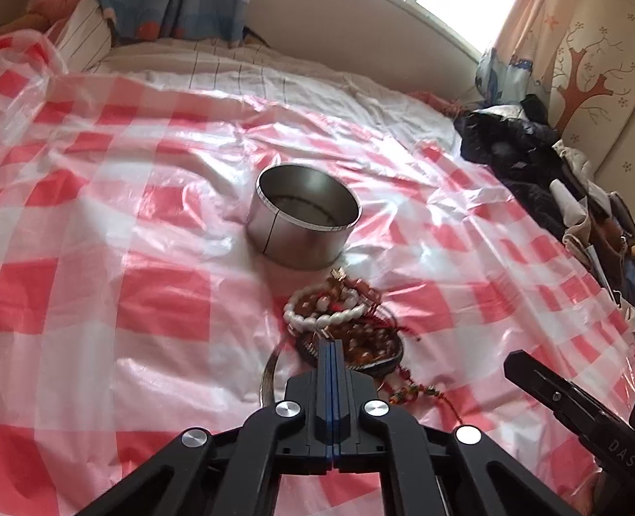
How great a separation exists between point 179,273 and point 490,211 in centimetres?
58.2

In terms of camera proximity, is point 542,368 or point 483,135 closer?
point 542,368

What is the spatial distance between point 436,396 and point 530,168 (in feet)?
2.466

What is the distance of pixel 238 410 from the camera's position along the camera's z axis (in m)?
0.141

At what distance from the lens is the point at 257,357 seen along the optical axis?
6.84 inches

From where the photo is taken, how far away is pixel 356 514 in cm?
12.0

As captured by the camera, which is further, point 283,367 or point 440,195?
point 440,195

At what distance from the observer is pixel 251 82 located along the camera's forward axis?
58.0 centimetres

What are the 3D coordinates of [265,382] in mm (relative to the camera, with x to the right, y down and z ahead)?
(-31, 73, 163)

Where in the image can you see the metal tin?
(307, 215)

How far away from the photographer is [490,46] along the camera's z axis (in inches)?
34.47

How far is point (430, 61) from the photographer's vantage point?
1020mm

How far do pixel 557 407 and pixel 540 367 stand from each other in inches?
1.09

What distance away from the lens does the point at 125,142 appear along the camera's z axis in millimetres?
260

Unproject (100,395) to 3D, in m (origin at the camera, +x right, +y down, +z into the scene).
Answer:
(-0.110, 0.067, 0.109)

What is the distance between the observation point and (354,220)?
267 millimetres

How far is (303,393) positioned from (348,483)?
97 millimetres
